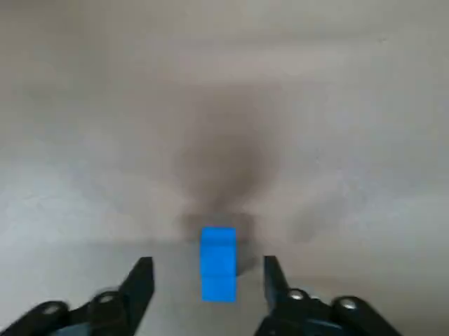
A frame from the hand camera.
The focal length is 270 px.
[INFO] gripper line to the blue cube, vertical (wrist cam) (cm): 0.9 up
[INFO] the blue cube horizontal offset from tool tip (cm): 0.5 right
